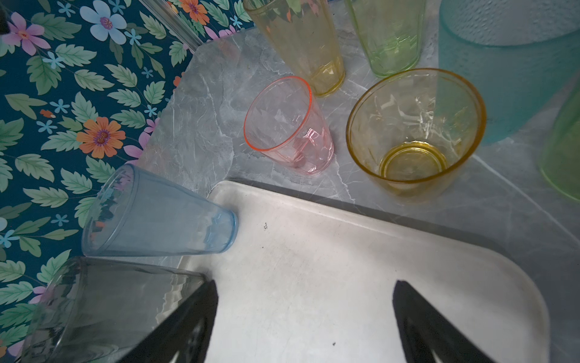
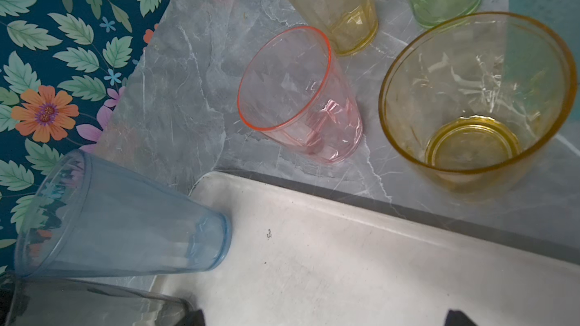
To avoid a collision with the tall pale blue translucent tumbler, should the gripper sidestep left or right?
right

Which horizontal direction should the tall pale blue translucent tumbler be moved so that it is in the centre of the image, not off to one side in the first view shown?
right

